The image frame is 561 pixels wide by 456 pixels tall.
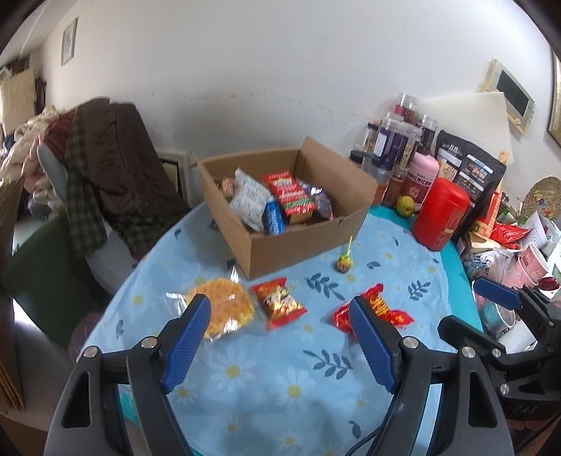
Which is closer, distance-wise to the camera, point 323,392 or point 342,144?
point 323,392

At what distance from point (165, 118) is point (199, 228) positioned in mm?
746

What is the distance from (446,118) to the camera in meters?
0.454

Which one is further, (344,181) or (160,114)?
(160,114)

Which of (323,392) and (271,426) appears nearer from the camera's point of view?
(271,426)

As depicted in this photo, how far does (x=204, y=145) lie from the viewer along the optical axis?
83.1 centimetres

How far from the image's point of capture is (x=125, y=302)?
0.749 feet

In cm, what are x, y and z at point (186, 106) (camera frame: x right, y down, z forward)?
(-37.6, -49.6, 74.4)

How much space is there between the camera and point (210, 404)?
0.563ft

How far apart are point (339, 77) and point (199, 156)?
0.632m

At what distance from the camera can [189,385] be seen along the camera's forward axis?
18.1cm

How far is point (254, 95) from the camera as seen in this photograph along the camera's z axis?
651 millimetres

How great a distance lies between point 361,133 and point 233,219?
0.559 meters

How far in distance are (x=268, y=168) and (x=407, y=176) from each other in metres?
0.368

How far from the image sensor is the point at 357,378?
215 millimetres

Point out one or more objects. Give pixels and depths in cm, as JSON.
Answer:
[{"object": "flowered blue tablecloth", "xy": [263, 376], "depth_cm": 21.0}, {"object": "blue bar", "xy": [273, 218], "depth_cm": 38.4}, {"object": "open cardboard box", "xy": [296, 243], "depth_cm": 30.6}, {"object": "small red snack packet", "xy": [278, 302], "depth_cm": 26.8}, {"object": "white pouch", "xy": [247, 198], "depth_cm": 36.1}, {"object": "purple wrapper", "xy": [320, 201], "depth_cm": 41.8}]

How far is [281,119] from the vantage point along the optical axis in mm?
679

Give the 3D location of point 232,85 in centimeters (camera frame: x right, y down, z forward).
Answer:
(-16.7, -50.1, 65.1)
